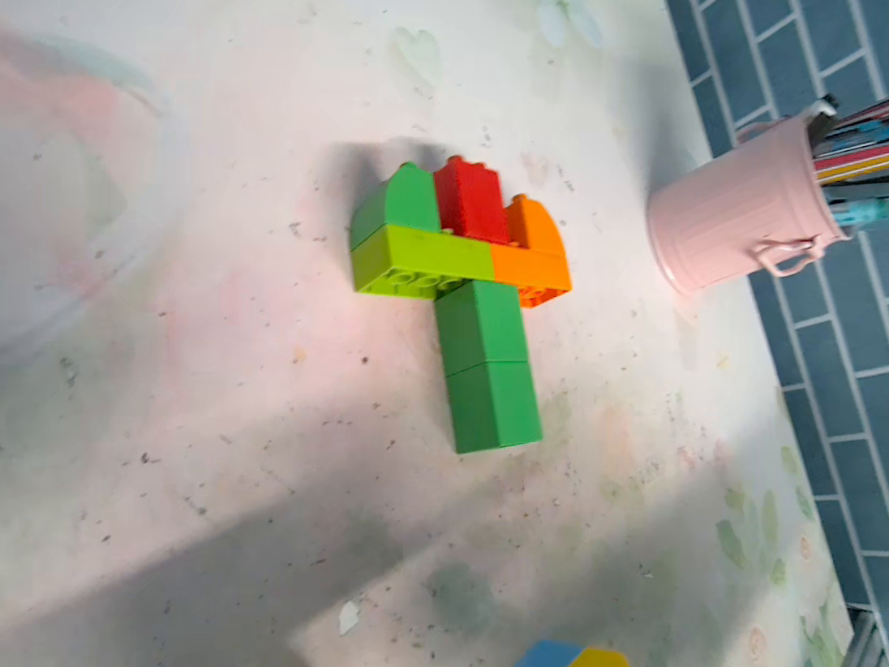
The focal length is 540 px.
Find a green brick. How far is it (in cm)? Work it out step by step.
Position in the image: (478, 315)
Opposite edges: (438, 331), (522, 317)
Apparent span = sqrt((522 - 438)**2 + (331 - 317)**2) = 85 px
Real span ~ 4.4 cm
Distance = focal length * real span / apparent span = 540 * 4.4 / 85 = 28.0 cm
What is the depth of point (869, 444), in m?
0.588
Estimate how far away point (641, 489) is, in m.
0.384
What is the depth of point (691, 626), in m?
0.394
